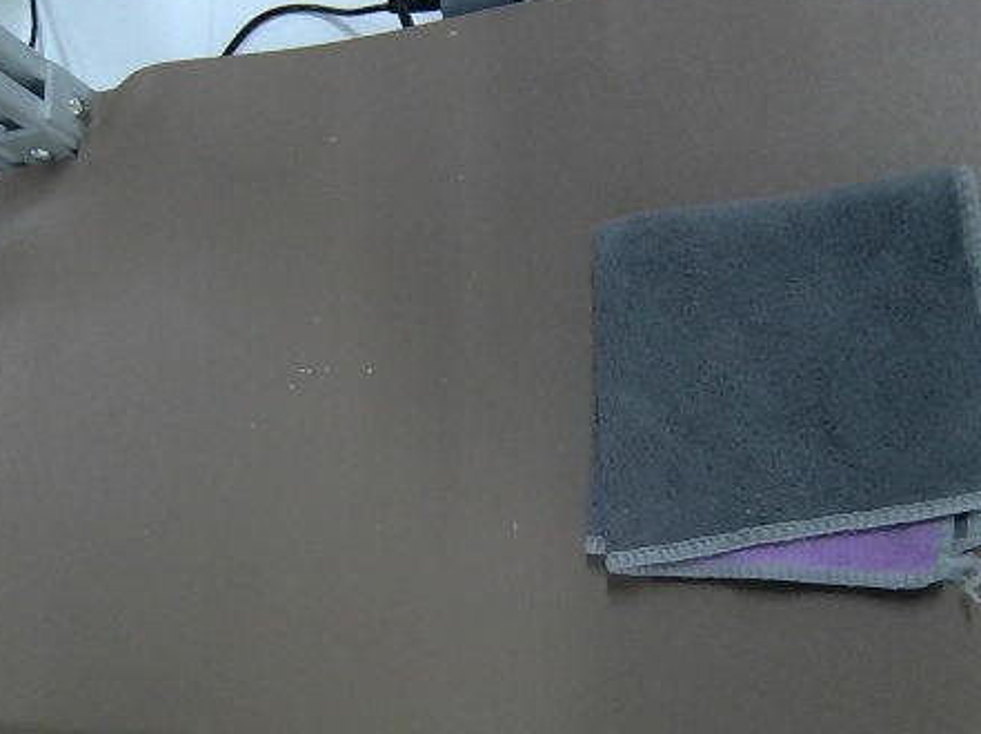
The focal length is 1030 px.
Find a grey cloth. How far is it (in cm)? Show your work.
Pixel: (804, 377)
Edges: (766, 200), (822, 531)
Size in the image = sqrt((822 - 766)^2 + (531 - 200)^2) = 336 px
Real size: about 10.9 cm
Distance = focal length * real size / size in the image = 1030 * 10.9 / 336 = 33.4 cm
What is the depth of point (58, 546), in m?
0.427
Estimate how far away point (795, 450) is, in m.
0.325
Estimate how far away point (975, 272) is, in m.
0.311
